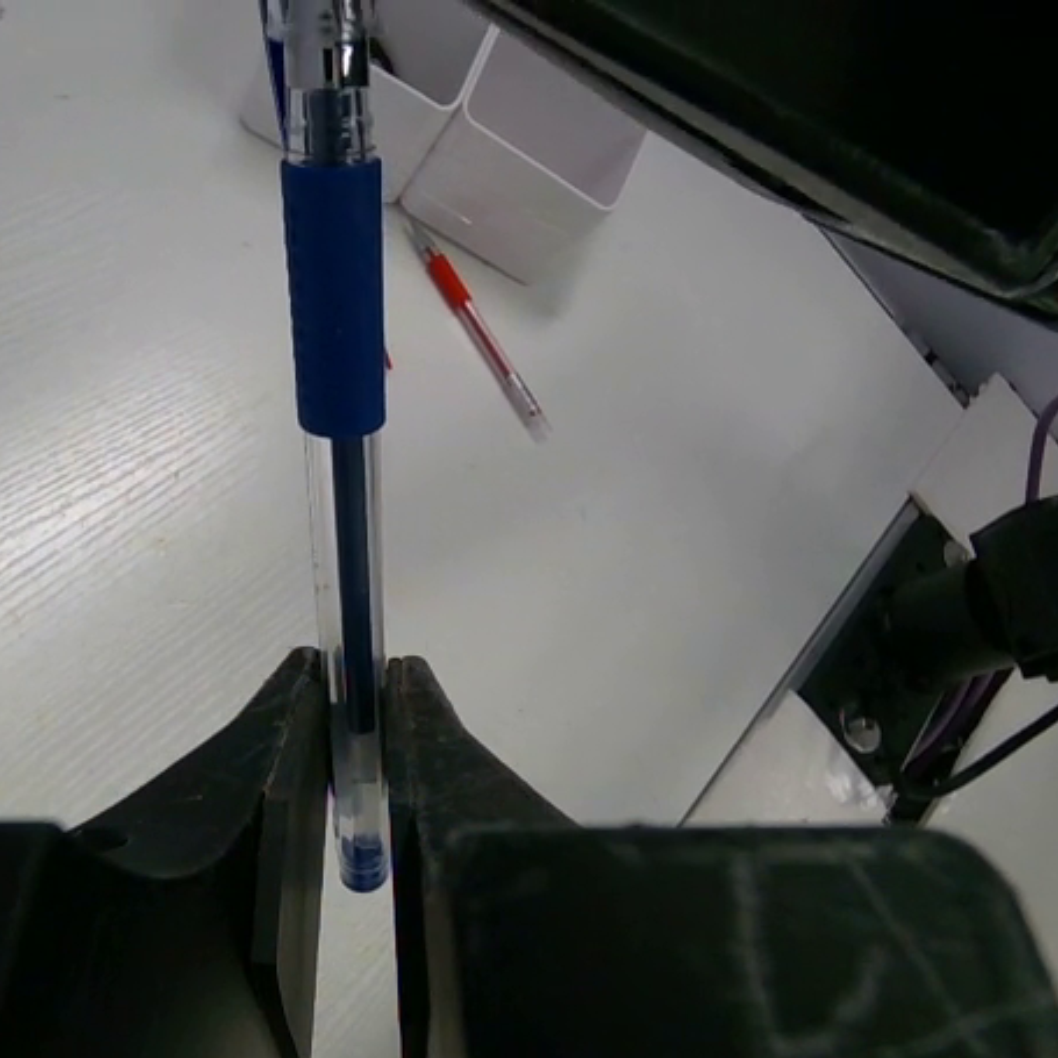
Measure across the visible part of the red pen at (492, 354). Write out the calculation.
Physical size ~ 14.0 cm
Endpoints: (407, 216), (543, 435)
Apparent size = sqrt((543 - 407)**2 + (435 - 216)**2) = 258 px
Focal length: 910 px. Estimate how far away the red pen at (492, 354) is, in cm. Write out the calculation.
Distance from the camera = focal length * physical size / apparent size = 910 * 14.0 / 258 = 49.4 cm
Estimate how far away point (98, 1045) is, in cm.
4.0
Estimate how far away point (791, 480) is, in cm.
55.7
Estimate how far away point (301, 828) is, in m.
0.083
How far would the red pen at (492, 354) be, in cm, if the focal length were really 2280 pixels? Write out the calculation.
Distance from the camera = focal length * physical size / apparent size = 2280 * 14.0 / 258 = 123.7 cm
